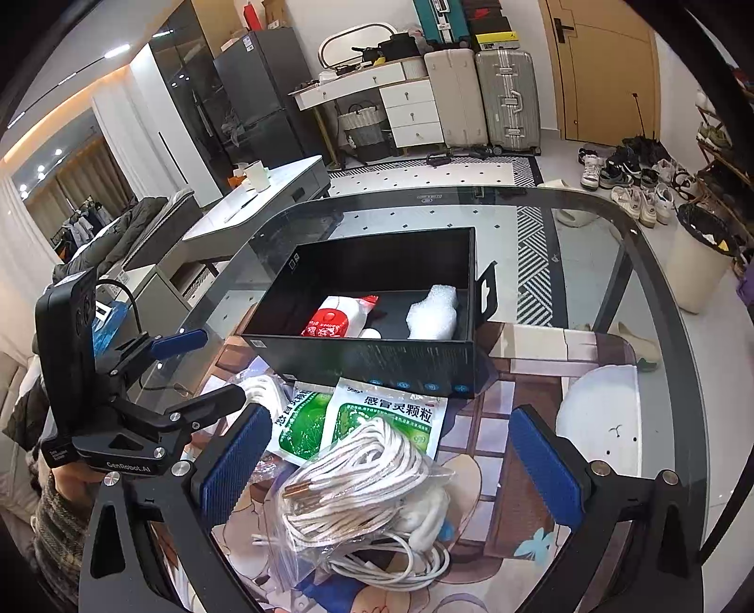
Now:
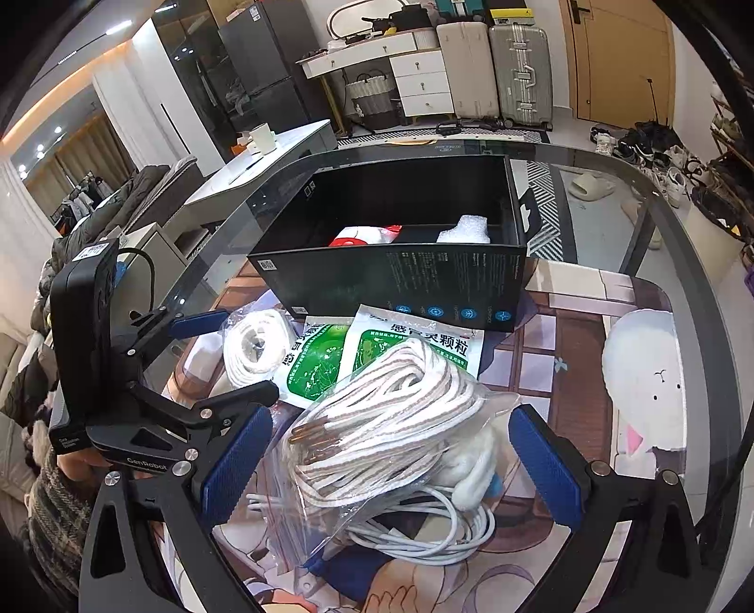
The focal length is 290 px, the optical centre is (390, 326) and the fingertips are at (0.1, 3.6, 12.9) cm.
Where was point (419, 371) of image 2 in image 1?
[380, 447]
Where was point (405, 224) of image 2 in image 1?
[383, 291]
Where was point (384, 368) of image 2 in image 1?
[354, 444]
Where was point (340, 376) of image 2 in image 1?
[322, 444]
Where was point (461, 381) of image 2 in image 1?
[411, 458]
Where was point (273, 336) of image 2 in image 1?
[268, 400]
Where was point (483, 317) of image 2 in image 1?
[444, 389]
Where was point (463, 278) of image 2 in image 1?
[421, 364]
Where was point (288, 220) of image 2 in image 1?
[274, 297]
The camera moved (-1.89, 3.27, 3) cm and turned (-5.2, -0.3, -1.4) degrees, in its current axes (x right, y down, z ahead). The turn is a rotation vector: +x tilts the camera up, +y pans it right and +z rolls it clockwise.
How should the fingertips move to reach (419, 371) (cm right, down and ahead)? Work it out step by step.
Same point in image 1: (380, 447)
Lens distortion: too large to triangulate
Depth ≈ 12.7 cm
Right of the camera = (x - centre x) × depth / focal length = (419 - 390) × 12.7 / 290 = 1.3 cm
Down from the camera = (y - centre y) × depth / focal length = (371 - 326) × 12.7 / 290 = 2.0 cm
Offset = (right, down, depth) - fingertips = (1.3, 2.0, 12.7) - (0.1, 3.6, 12.9) = (1.2, -1.6, -0.2) cm
Between the fingers? maybe
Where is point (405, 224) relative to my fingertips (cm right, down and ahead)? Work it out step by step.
Same point in image 1: (383, 291)
Lens distortion: too large to triangulate
Depth ≈ 26.1 cm
Right of the camera ≈ 1.4 cm
Down from the camera ≈ -9.6 cm
Offset = (right, down, depth) - fingertips = (1.4, -9.6, 26.1) - (0.1, 3.6, 12.9) = (1.3, -13.2, 13.2) cm
Between the fingers? no
